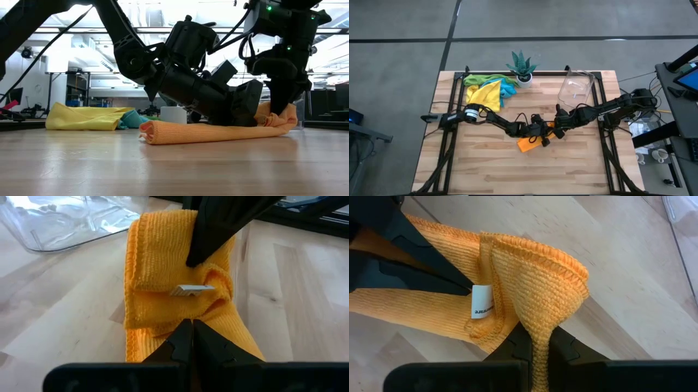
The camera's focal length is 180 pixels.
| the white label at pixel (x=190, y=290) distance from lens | 0.109 m |
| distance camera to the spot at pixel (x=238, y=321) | 0.116 m |
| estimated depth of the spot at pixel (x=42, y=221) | 0.223 m |
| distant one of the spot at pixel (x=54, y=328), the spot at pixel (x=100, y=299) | The spot at pixel (x=100, y=299) |
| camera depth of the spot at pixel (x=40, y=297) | 0.136 m |
